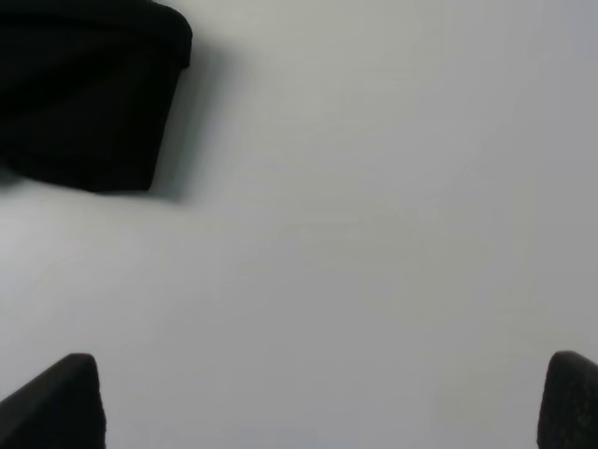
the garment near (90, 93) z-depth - 0.40 m.
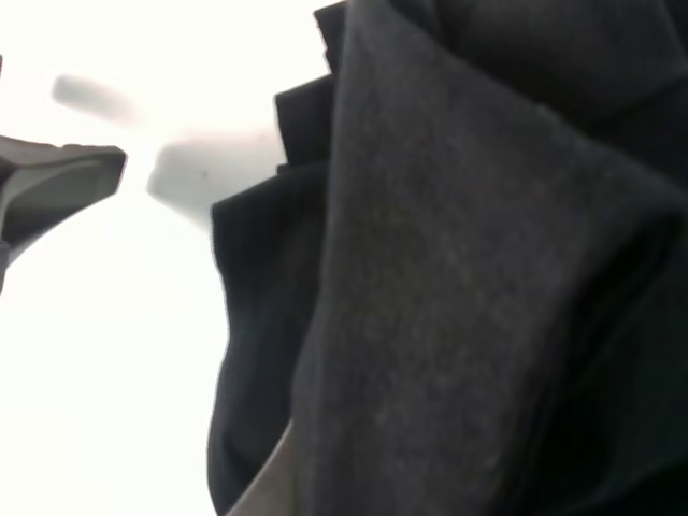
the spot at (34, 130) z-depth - 0.30 m.
